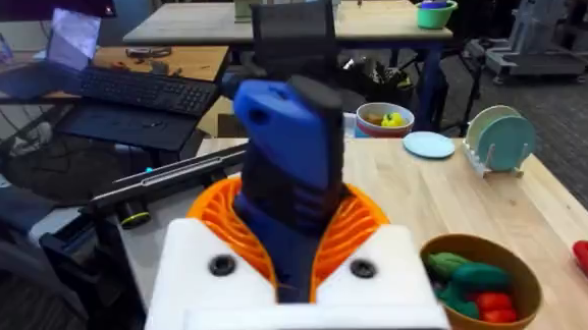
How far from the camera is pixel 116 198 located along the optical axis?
253mm

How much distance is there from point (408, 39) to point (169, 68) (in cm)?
134.4

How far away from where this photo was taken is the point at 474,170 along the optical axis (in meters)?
0.80

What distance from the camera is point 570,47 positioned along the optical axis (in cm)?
410.6

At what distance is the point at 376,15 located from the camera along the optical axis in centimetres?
252.0

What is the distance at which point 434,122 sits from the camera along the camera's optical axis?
2.55 meters

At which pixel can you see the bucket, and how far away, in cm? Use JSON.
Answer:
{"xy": [482, 283], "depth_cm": 45.4}

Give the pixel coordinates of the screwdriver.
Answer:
(288, 162)

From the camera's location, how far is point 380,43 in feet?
7.11

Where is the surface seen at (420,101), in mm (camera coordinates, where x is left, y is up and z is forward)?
(-766, 387, 2277)

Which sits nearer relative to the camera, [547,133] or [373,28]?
[373,28]

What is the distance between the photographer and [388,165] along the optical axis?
822 millimetres

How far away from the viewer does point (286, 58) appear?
2022mm

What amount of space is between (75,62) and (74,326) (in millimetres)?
1071

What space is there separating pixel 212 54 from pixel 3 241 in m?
1.51

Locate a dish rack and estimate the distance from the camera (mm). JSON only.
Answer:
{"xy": [484, 169], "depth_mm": 771}

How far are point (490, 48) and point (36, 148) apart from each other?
13.899 feet

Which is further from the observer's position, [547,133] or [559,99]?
[559,99]

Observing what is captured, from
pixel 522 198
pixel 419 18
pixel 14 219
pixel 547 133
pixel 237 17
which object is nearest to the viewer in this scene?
pixel 14 219

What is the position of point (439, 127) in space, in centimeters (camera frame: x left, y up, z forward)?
(-100.7, 25.8, 259.6)
